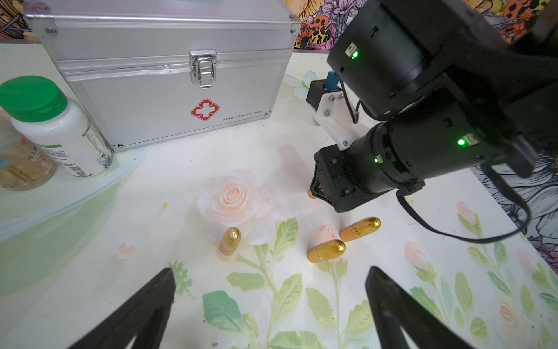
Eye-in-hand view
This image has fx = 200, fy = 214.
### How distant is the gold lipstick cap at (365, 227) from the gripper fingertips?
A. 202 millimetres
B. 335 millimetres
A

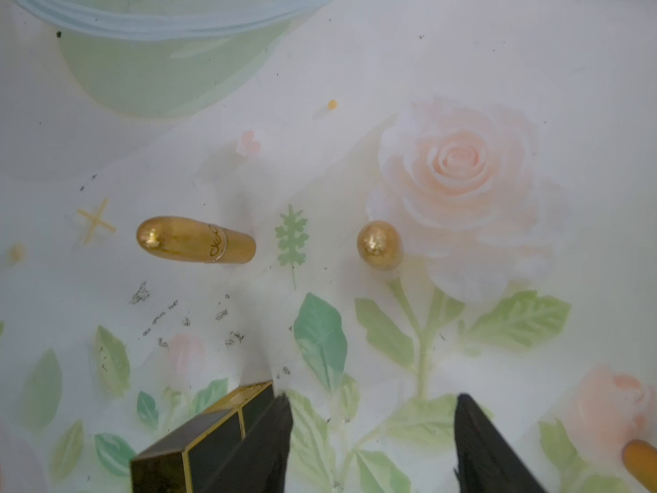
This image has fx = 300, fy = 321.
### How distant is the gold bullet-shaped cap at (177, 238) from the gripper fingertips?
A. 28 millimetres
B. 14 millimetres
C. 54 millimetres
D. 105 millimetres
D

